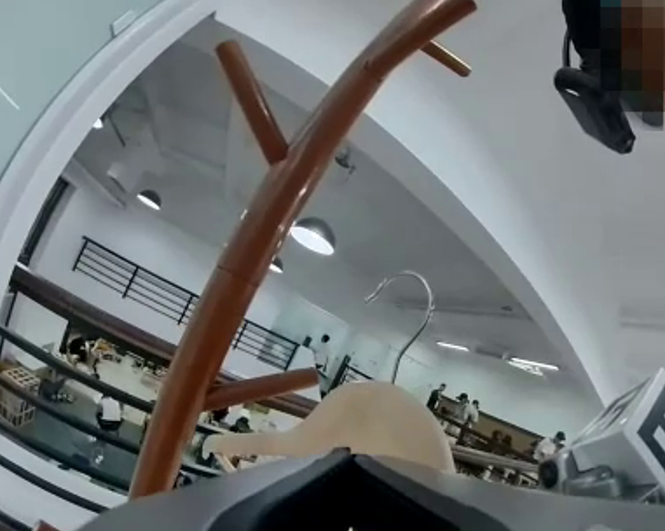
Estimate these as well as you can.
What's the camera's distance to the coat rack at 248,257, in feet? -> 0.5
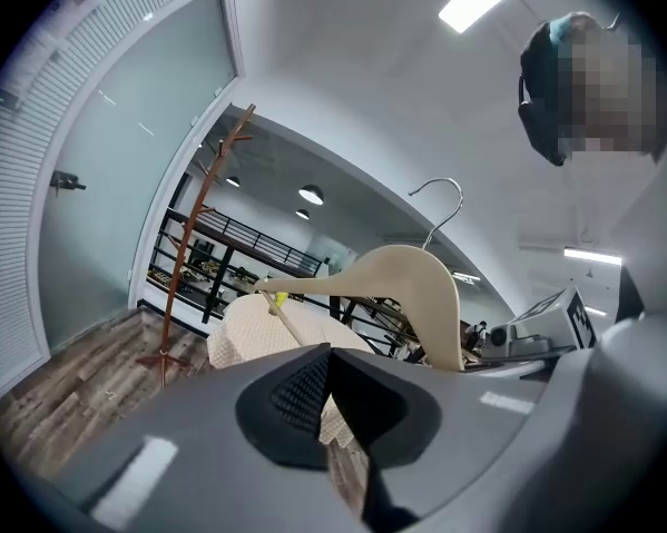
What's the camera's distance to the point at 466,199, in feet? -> 6.7
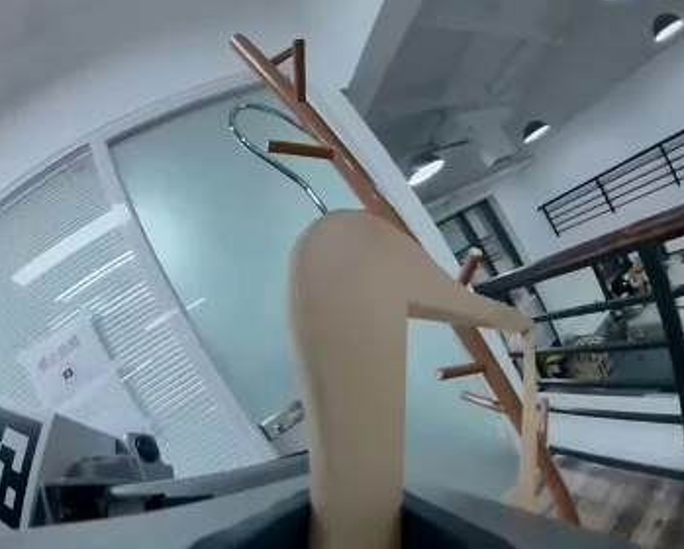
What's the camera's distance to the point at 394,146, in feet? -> 16.3
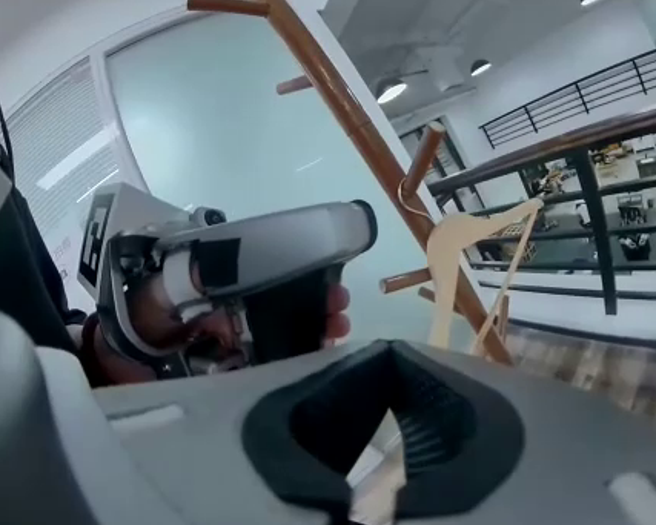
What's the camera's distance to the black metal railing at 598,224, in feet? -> 1.7
